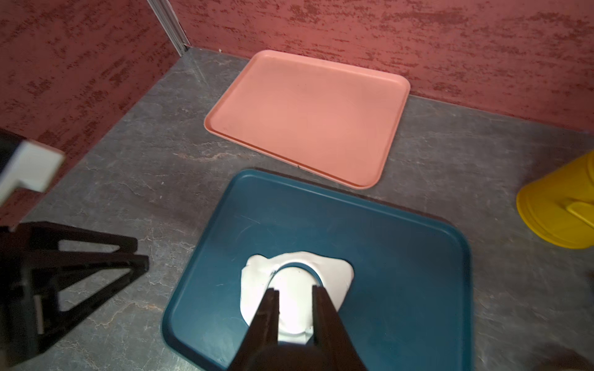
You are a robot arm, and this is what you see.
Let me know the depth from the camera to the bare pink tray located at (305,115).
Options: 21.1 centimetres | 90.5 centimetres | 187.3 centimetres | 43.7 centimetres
43.7 centimetres
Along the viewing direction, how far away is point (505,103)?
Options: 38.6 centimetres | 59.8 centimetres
38.6 centimetres
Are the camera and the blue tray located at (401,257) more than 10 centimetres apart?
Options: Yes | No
Yes
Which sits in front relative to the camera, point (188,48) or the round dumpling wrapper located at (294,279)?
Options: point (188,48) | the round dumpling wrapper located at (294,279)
the round dumpling wrapper located at (294,279)
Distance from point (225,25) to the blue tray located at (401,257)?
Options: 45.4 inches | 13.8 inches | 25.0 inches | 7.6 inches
25.0 inches
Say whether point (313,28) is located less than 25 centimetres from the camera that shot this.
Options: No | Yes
No
